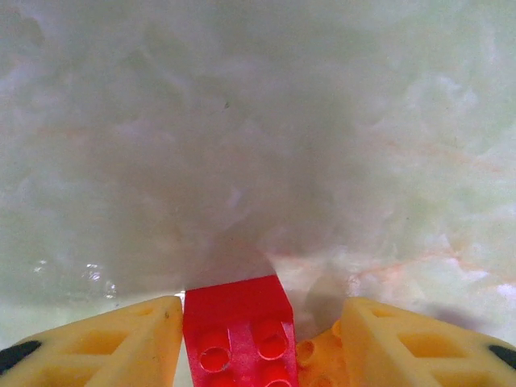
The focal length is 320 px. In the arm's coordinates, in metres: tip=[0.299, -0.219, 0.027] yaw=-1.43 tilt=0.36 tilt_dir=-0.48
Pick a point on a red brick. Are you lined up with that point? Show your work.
Red brick: at (238, 322)
Spot straight below the gripper: (261, 292)
Error right in the image ≈ -0.008 m
Error up in the image ≈ -0.004 m
Image right, in the arm's axes = (cos(yaw), sin(yaw)) = (cos(-1.43), sin(-1.43)) = (0.140, -0.990)
Image up, in the arm's axes = (-sin(yaw), cos(yaw)) = (0.990, 0.140)
Move = error right × image right + error up × image up = -0.008 × (0.140, -0.990) + (-0.004) × (0.990, 0.140) = (-0.005, 0.007) m
New position = tip + move = (0.299, -0.219) + (-0.005, 0.007) = (0.294, -0.212) m
Distance to move = √((-0.005)² + 0.007²) = 0.009 m
Lined up (within 0.02 m)? 0.009 < 0.02, so yes
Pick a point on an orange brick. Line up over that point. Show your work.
Orange brick: at (314, 359)
Spot straight below the gripper: (261, 292)
Error right in the image ≈ 0.019 m
Error up in the image ≈ -0.029 m
Image right, in the arm's axes = (cos(yaw), sin(yaw)) = (cos(-1.43), sin(-1.43)) = (0.140, -0.990)
Image up, in the arm's axes = (-sin(yaw), cos(yaw)) = (0.990, 0.140)
Move = error right × image right + error up × image up = 0.019 × (0.140, -0.990) + (-0.029) × (0.990, 0.140) = (-0.026, -0.023) m
New position = tip + move = (0.299, -0.219) + (-0.026, -0.023) = (0.273, -0.242) m
Distance to move = √((-0.026)² + (-0.023)²) = 0.035 m
Lined up to begin with (within 0.02 m)? 0.035 ≥ 0.02, so no
